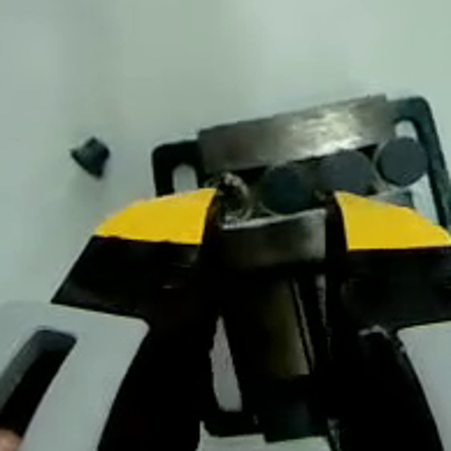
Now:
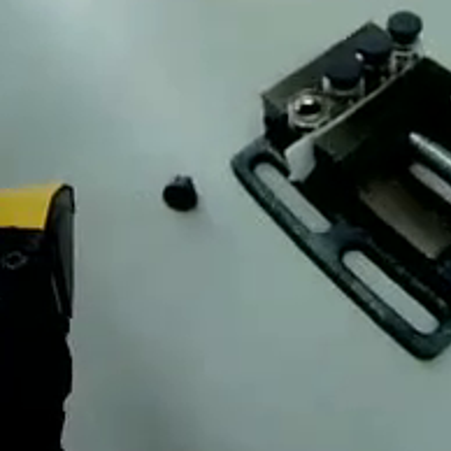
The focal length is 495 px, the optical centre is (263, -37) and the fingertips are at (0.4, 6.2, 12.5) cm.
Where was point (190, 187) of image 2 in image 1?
[103, 158]
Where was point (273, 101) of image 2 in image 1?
[206, 148]
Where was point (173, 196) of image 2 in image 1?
[82, 158]
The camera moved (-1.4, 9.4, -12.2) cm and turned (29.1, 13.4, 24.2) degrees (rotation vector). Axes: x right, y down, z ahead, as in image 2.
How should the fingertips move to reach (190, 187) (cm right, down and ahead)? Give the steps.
In image 1: (103, 158)
Lens distortion: noticeable, but triangulation still works here
Corrected for the turn = (103, 158) rotated by (-29.1, -13.4, -24.2) degrees = (73, 757)
Parallax in y = 757 - 187 = 570 px
Pixels from centre = 757 - (-37) = 794 px
Depth = (focal length * move down - pixels from centre * move ahead) / parallax = (495 * 9.4 - 794 * (-12.2)) / 570 = (4653 - (-9686.8)) / 570 = 14339.8 / 570 = 25.2 cm
Right of the camera ≈ -4.0 cm
Down from the camera ≈ 12.3 cm
Offset = (right, down, depth) - fingertips = (-4.0, 12.3, 25.2) - (0.4, 6.2, 12.5) = (-4.4, 6.1, 12.7) cm
If I closed now, would that point be between the fingertips? no
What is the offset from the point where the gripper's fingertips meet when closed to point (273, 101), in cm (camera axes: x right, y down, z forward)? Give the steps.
In image 1: (206, 148)
Lens distortion: noticeable, but triangulation still works here
Corrected for the turn = (206, 148) rotated by (-29.1, -13.4, -24.2) degrees = (227, 603)
Parallax in y = 603 - 101 = 502 px
Pixels from centre = 603 - (-37) = 640 px
Depth = (focal length * move down - pixels from centre * move ahead) / parallax = (495 * 9.4 - 640 * (-12.2)) / 502 = (4653 - (-7808)) / 502 = 12461 / 502 = 24.8 cm
Right of the camera ≈ 0.5 cm
Down from the camera ≈ 7.1 cm
Offset = (right, down, depth) - fingertips = (0.5, 7.1, 24.8) - (0.4, 6.2, 12.5) = (0.1, 0.9, 12.3) cm
If I closed now, would that point be between the fingertips? no
